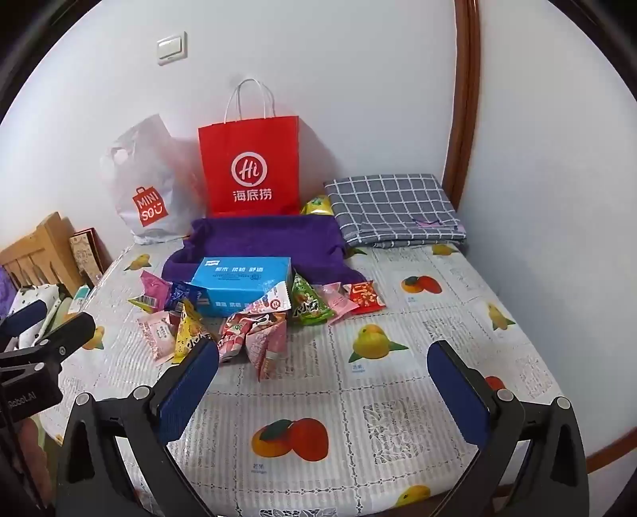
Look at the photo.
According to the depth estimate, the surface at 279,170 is twenty-one inches from the camera.
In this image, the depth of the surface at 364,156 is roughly twenty-five inches.
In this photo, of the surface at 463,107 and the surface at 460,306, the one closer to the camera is the surface at 460,306.
